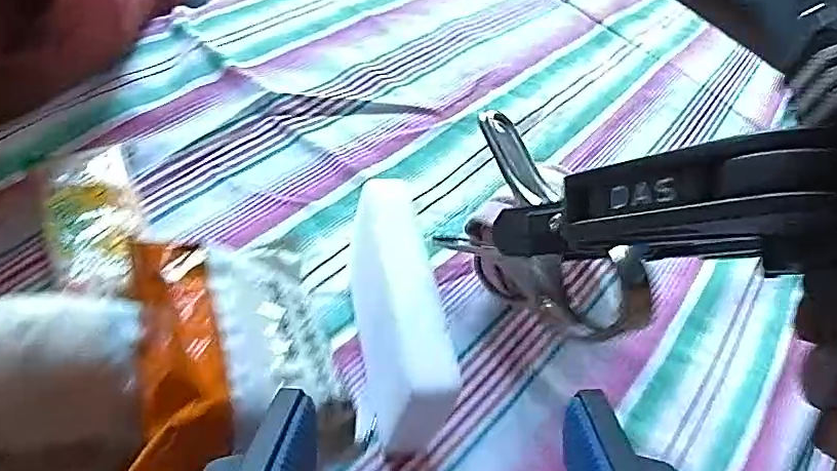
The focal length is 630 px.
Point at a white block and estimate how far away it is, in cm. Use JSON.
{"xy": [409, 359], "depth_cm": 20.6}
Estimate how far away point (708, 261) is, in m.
0.36
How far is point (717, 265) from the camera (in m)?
0.36
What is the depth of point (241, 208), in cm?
30.2
